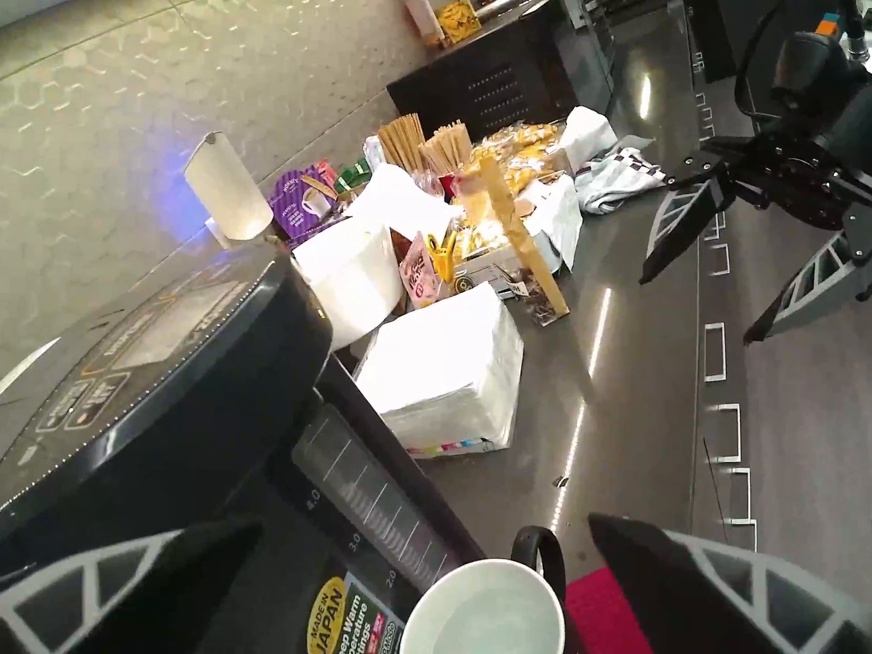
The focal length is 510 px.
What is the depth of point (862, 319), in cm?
140.3
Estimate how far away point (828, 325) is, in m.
1.450
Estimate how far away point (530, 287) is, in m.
0.631
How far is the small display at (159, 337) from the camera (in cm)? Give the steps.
Actual size ~ 4.7 cm
Edge pixels: (121, 368), (229, 282)
Size in pixels = sqrt((229 - 121)**2 + (368 - 282)**2) = 138 px
Distance = focal length * actual size / size in pixels = 510 * 4.7 / 138 = 17.4 cm
